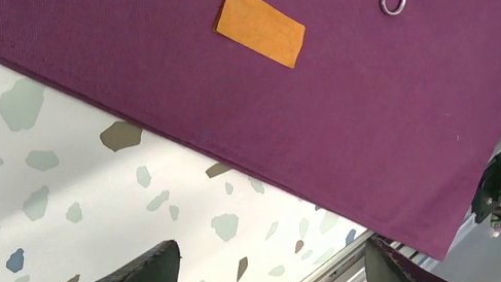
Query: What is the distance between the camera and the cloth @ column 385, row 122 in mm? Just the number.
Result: 316
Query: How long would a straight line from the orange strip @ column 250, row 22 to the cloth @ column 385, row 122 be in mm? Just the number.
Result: 149
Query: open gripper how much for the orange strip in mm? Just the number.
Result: 25
